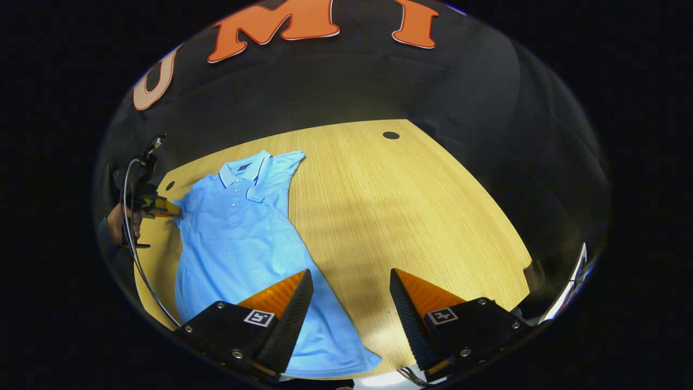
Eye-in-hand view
**Question:** Tell me the distance between the camera and the point at [216, 160].
**Answer:** 46.0 cm

**Question:** In this picture, how far from the camera is the point at [334, 327]?
**Answer:** 16.3 cm

**Question:** Tell me which of the point at [474, 102] and the point at [409, 311] is more distant from the lens.
**Answer:** the point at [474, 102]

**Question:** i need the depth for the point at [423, 314]
**Answer:** 6.9 cm

**Question:** How far from the camera would you say the point at [446, 163] is?
**Answer:** 39.4 cm

**Question:** Give the depth of the point at [275, 171] relative to the camera.
**Answer:** 37.2 cm

**Question:** What is the Euclidean distance between the point at [423, 314] and the point at [409, 311]?
**Answer:** 1.1 cm

